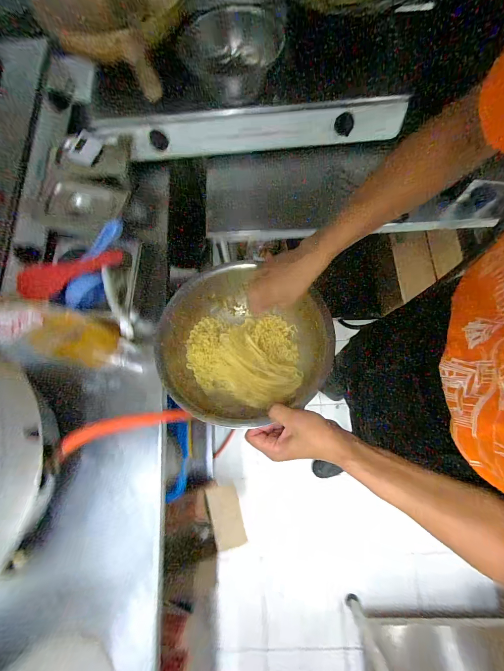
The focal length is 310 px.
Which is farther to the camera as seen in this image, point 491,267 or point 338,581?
point 338,581

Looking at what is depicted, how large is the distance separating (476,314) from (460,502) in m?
0.20

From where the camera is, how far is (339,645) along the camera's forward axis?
3.593 feet

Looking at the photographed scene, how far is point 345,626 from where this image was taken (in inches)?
44.33

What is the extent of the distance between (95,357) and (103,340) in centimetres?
3.8

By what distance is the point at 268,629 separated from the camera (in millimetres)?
1109

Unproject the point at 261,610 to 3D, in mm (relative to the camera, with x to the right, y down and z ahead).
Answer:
(36, 1013, 1139)

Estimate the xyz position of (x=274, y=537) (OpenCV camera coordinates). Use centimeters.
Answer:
(9.3, 83.3, 128.0)

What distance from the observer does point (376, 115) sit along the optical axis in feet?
2.18

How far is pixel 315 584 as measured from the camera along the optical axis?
47.04 inches

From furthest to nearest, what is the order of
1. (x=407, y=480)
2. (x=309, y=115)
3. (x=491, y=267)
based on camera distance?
(x=309, y=115) → (x=407, y=480) → (x=491, y=267)

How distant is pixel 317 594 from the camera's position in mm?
1176

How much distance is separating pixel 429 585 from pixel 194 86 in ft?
5.66

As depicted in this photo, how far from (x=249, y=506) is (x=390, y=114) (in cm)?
140.3

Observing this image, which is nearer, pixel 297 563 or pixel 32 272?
pixel 32 272

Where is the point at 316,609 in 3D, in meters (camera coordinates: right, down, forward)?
(0.239, 1.016, 1.149)

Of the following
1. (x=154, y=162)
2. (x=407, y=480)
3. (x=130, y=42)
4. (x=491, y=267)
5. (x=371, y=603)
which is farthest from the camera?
(x=371, y=603)

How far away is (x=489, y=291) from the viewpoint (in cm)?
31.6

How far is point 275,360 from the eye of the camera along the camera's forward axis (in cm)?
55.8

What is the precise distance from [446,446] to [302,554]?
1122mm

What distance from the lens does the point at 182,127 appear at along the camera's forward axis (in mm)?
681

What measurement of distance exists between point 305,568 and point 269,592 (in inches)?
6.39

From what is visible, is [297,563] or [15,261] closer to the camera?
[15,261]
